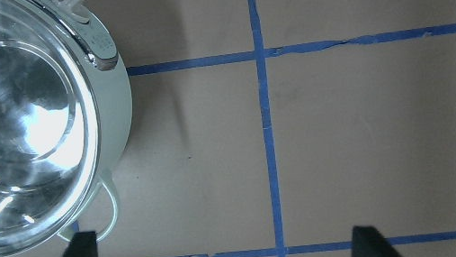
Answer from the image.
Is the lid on the gripper's right or left side? left
Along the approach direction, how far is the lid past the fingertips? 28.9 centimeters
